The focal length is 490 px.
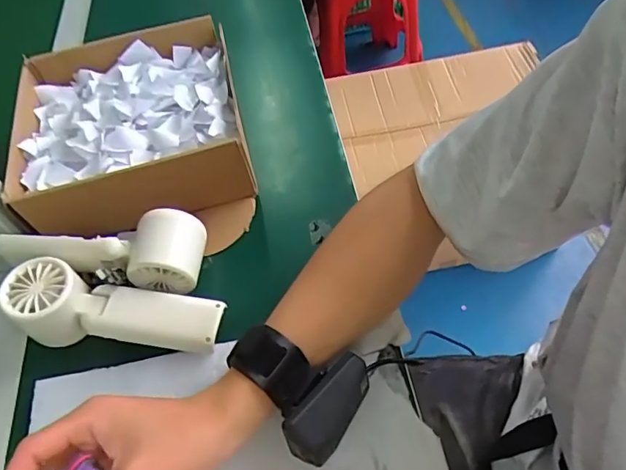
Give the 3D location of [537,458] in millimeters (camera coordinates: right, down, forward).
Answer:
(198, 197, 423)

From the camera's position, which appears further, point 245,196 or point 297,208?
point 297,208

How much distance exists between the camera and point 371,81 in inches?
45.56

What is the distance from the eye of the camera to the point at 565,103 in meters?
0.28

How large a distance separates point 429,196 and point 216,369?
20.2 cm

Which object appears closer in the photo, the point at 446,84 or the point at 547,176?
the point at 547,176

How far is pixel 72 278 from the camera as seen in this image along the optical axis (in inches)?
14.92

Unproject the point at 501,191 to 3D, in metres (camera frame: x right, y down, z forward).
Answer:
(0.119, -0.027, 0.308)

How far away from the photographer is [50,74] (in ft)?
1.72

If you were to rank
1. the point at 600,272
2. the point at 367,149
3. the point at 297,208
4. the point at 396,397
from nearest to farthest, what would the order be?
the point at 600,272 < the point at 396,397 < the point at 297,208 < the point at 367,149

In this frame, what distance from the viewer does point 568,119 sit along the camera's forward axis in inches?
11.13

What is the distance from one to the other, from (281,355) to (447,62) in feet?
3.55

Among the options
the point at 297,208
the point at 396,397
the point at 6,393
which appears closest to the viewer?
the point at 396,397

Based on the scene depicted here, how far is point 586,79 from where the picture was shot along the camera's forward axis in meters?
0.27

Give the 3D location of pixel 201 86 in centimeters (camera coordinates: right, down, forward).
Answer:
(-10.7, -14.1, 47.6)

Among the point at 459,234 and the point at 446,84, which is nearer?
the point at 459,234

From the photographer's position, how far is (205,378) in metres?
0.36

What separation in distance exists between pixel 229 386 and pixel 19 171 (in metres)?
0.29

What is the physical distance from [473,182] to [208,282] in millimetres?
237

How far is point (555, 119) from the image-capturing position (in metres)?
0.28

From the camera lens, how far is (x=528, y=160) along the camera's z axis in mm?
296

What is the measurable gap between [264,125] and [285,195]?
0.08 m

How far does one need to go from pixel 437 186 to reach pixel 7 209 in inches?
13.48
